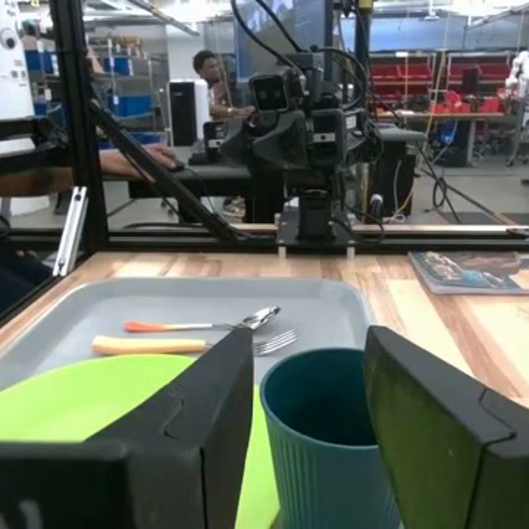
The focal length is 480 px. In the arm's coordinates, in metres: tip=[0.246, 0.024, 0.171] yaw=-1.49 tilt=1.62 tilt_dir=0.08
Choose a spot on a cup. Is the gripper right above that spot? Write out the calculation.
Cup: at (335, 491)
Spot straight below the gripper: below the image
Offset right in the image: about 0.020 m
Offset up in the image: about 0.069 m
Image right, in the arm's axes = (cos(yaw), sin(yaw)) = (cos(-1.49), sin(-1.49)) = (0.081, -0.997)
Image up, in the arm's axes = (-sin(yaw), cos(yaw)) = (0.997, 0.081)
Move = offset right * image right + offset up * image up = 0.020 * (0.081, -0.997) + 0.069 * (0.997, 0.081) = (0.070, -0.014) m
Target = tip + move = (0.246, 0.024) + (0.070, -0.014) = (0.316, 0.010) m
Distance to move = sqrt(0.070^2 + (-0.014)^2) = 0.071 m
Lined up (within 0.02 m)? 0.071 >= 0.02, so no
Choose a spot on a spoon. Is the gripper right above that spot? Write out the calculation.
Spoon: at (260, 318)
Spot straight below the gripper: below the image
Offset right in the image: about -0.016 m
Offset up in the image: about 0.376 m
Image right, in the arm's axes = (cos(yaw), sin(yaw)) = (cos(-1.49), sin(-1.49)) = (0.081, -0.997)
Image up, in the arm's axes = (-sin(yaw), cos(yaw)) = (0.997, 0.081)
Move = offset right * image right + offset up * image up = -0.016 * (0.081, -0.997) + 0.376 * (0.997, 0.081) = (0.374, 0.046) m
Target = tip + move = (0.246, 0.024) + (0.374, 0.046) = (0.620, 0.070) m
Distance to move = sqrt(0.374^2 + 0.046^2) = 0.377 m
Lined up (within 0.02 m)? 0.377 >= 0.02, so no
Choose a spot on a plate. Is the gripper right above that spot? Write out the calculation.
Plate: at (55, 409)
Spot straight below the gripper: below the image
Offset right in the image: about -0.176 m
Offset up in the image: about 0.221 m
Image right, in the arm's axes = (cos(yaw), sin(yaw)) = (cos(-1.49), sin(-1.49)) = (0.081, -0.997)
Image up, in the arm's axes = (-sin(yaw), cos(yaw)) = (0.997, 0.081)
Move = offset right * image right + offset up * image up = -0.176 * (0.081, -0.997) + 0.221 * (0.997, 0.081) = (0.206, 0.193) m
Target = tip + move = (0.246, 0.024) + (0.206, 0.193) = (0.452, 0.217) m
Distance to move = sqrt(0.206^2 + 0.193^2) = 0.282 m
Lined up (within 0.02 m)? 0.282 >= 0.02, so no
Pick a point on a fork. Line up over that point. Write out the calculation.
Fork: at (106, 344)
Spot straight below the gripper: below the image
Offset right in the image: about -0.163 m
Offset up in the image: about 0.314 m
Image right, in the arm's axes = (cos(yaw), sin(yaw)) = (cos(-1.49), sin(-1.49)) = (0.081, -0.997)
Image up, in the arm's axes = (-sin(yaw), cos(yaw)) = (0.997, 0.081)
Move = offset right * image right + offset up * image up = -0.163 * (0.081, -0.997) + 0.314 * (0.997, 0.081) = (0.300, 0.188) m
Target = tip + move = (0.246, 0.024) + (0.300, 0.188) = (0.546, 0.212) m
Distance to move = sqrt(0.300^2 + 0.188^2) = 0.354 m
Lined up before moving (within 0.02 m)? 0.354 >= 0.02, so no
